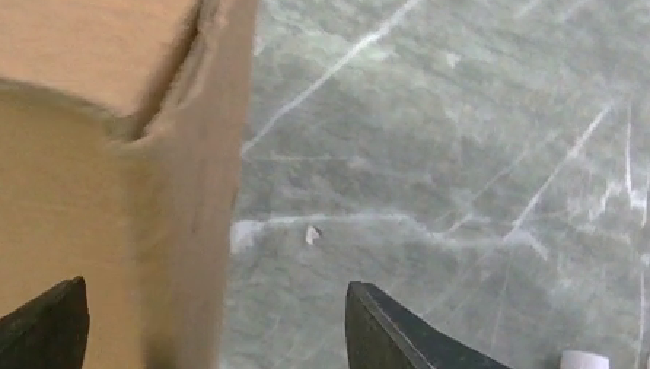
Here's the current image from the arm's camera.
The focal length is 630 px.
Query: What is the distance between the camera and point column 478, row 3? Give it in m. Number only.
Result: 0.356
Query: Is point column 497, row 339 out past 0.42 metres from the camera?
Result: no
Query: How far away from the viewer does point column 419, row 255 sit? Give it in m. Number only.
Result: 0.306
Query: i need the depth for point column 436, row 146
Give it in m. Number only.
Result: 0.325
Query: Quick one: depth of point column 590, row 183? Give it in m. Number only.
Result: 0.343
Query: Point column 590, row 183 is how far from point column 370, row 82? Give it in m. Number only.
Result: 0.125
